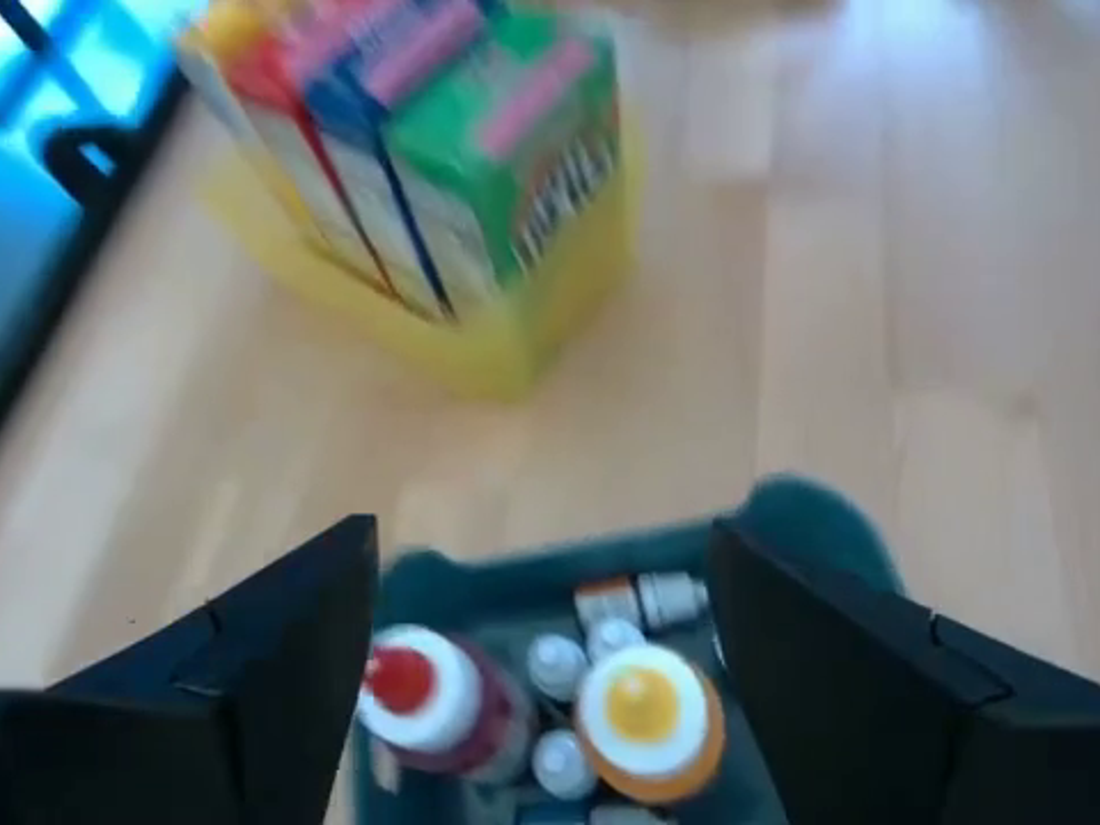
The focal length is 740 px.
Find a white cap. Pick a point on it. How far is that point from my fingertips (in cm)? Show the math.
Where the fingertips would meet: at (540, 550), depth: about 11.0 cm
White cap: at (553, 654), depth: about 22.2 cm
Forward = object depth - fingertip depth = 22.2 - 11.0 = 11.2 cm
Right of the fingertips: about 1.4 cm
Down from the fingertips: about 5.1 cm
Straight-line distance = sqrt(forward^2 + right^2 + down^2) = sqrt(11.2^2 + 1.4^2 + 5.1^2) = 12.4 cm
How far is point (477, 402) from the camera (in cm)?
32.7
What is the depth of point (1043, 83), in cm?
33.2
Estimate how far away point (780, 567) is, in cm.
8.6
